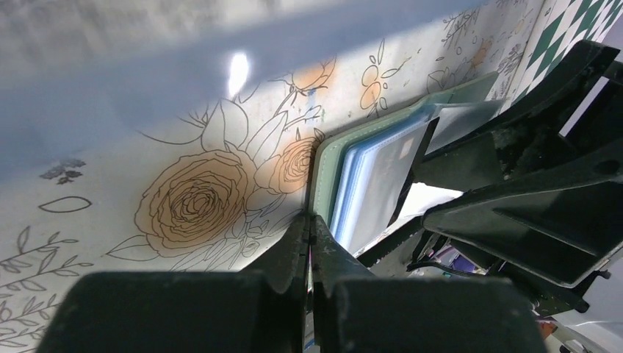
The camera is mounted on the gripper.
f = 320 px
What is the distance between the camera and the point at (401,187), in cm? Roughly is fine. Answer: Approximately 20 cm.
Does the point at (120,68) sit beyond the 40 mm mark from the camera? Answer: Yes
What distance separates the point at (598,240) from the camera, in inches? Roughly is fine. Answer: Looks like 6 in.
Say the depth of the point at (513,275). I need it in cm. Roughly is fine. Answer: Approximately 34 cm.
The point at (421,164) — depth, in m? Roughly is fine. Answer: It's about 0.20 m away.
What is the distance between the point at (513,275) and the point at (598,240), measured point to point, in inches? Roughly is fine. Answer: About 9 in.
